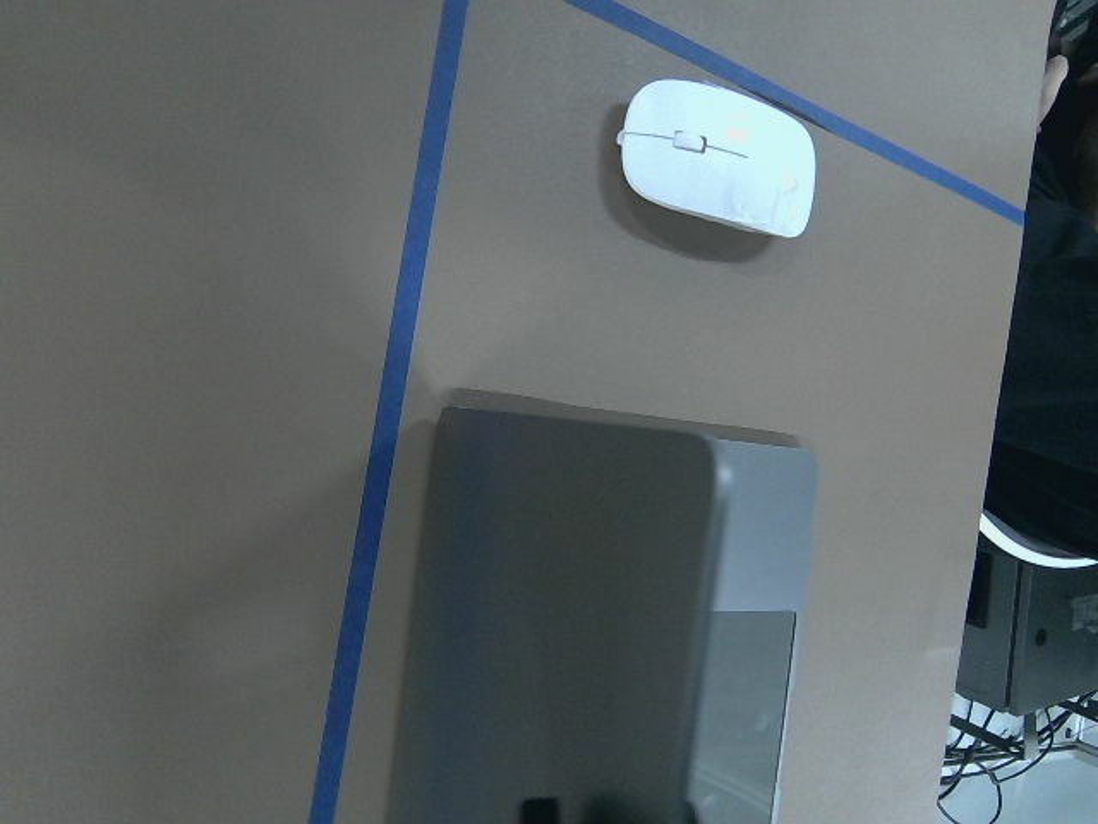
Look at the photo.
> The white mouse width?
About 5.8 centimeters across.
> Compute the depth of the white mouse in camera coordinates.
The depth is 35.9 centimeters.
